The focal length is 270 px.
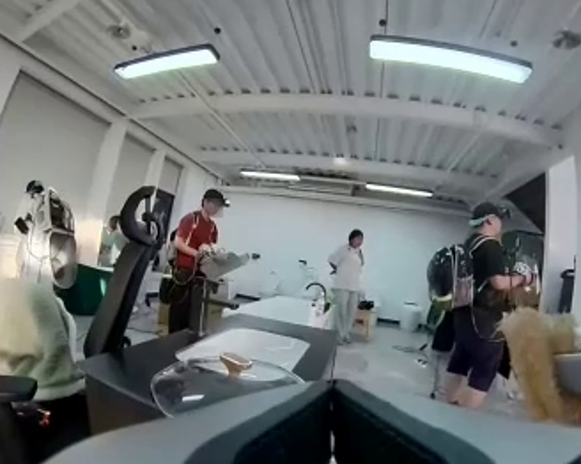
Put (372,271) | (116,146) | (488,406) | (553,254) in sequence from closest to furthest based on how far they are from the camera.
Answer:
(488,406) → (553,254) → (116,146) → (372,271)

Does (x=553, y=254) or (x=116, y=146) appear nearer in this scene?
(x=553, y=254)

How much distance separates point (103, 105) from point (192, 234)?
255.1 cm

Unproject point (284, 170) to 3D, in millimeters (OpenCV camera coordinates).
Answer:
(-120, -1079, 4675)

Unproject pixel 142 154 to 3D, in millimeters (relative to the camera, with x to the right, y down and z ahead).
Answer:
(-2418, -1251, 4105)

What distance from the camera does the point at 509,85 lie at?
175.0cm

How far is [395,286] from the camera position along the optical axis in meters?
4.203

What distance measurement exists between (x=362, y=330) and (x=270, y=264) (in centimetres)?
197.6

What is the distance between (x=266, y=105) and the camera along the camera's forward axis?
2.886 m

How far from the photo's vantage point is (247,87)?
285.6 cm

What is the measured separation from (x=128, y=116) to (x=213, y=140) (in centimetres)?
141.0

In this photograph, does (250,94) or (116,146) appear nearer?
(250,94)

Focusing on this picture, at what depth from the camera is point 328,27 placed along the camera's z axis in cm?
181.2

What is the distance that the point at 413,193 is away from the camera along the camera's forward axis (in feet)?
13.387

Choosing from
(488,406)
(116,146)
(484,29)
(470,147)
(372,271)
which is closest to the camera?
(484,29)

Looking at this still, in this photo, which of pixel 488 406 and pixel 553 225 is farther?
pixel 553 225

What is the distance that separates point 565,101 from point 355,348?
365.6cm

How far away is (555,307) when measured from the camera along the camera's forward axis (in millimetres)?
2032

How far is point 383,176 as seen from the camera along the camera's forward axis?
164.14 inches

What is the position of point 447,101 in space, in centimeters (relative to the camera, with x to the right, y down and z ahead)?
(154.9, -136.3, 228.2)

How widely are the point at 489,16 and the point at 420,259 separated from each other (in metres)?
3.618

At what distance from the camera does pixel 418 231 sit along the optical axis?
418.1 centimetres

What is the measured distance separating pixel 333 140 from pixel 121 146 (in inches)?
121.58
